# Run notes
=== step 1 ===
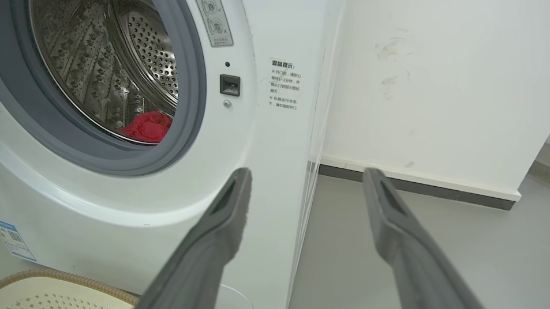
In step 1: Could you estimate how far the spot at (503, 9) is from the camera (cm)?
Around 66.4 centimetres.
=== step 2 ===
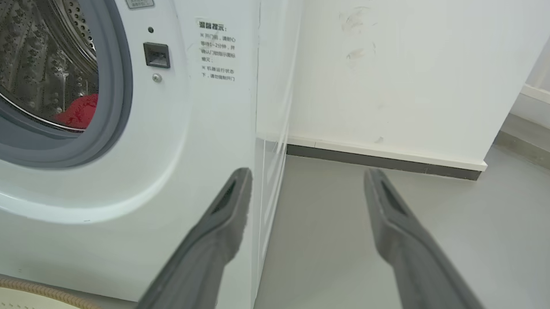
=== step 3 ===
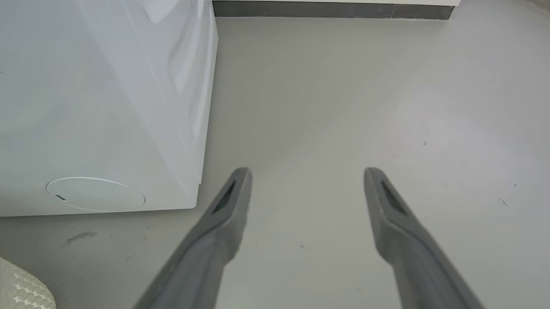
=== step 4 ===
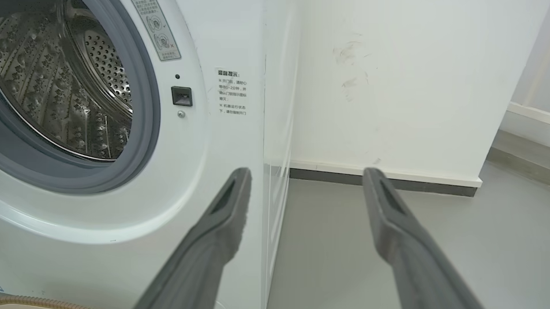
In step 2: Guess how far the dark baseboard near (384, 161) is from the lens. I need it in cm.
Around 95.8 centimetres.
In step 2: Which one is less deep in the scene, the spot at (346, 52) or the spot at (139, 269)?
The spot at (139, 269).
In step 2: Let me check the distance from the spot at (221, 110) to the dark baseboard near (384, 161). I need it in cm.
Around 80.5 centimetres.
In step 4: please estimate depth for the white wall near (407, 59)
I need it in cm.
Around 81.7 centimetres.
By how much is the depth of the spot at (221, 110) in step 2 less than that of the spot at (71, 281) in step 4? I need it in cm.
25.4 centimetres.
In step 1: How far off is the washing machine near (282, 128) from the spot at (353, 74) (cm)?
Around 62.8 centimetres.
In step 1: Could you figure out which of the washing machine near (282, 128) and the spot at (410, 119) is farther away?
The spot at (410, 119).
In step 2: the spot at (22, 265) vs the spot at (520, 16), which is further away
The spot at (520, 16).
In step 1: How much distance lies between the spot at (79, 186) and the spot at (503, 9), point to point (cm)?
Around 100.8 centimetres.
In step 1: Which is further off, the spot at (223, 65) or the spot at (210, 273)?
The spot at (223, 65).
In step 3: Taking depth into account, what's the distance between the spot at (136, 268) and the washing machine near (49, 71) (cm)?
Around 30.8 centimetres.
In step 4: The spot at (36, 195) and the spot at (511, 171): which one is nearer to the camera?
The spot at (36, 195).
